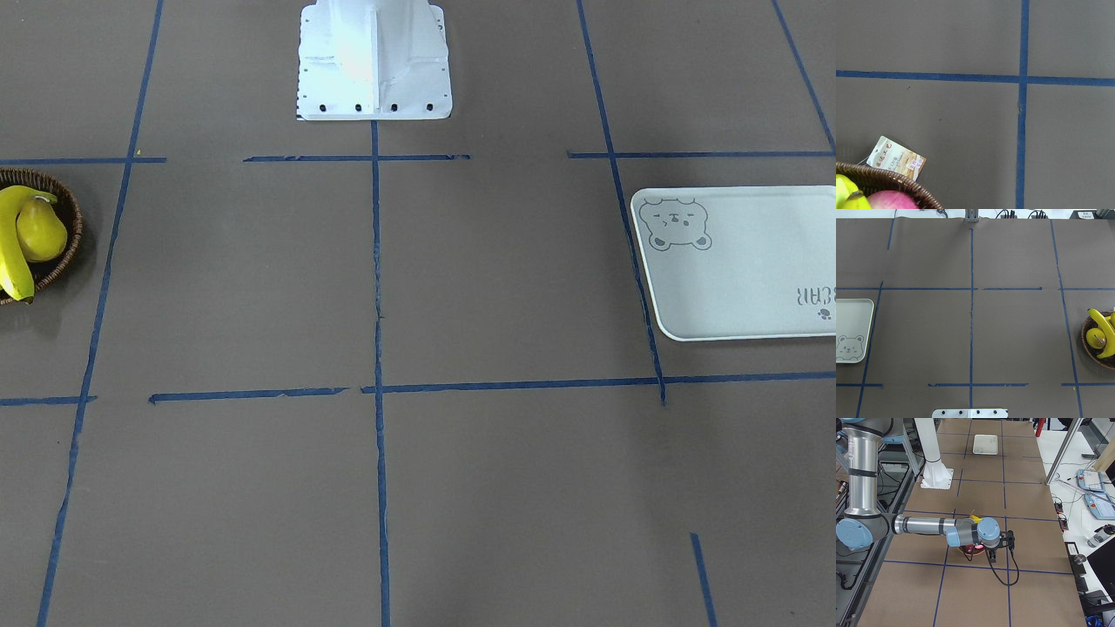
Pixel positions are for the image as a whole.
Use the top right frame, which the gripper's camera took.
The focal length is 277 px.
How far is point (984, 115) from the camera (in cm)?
37.3
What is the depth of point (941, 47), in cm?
39.8
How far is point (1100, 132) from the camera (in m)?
0.344
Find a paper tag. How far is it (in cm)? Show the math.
Position in the image: (895, 158)
Endpoints: (873, 149), (919, 173)
Apparent size = √((919 - 873)² + (173 - 149)²) = 52 px
True size ≈ 7.4 cm
Distance from the camera = focal length · true size / apparent size = 277 · 7.4 / 52 = 39.4 cm
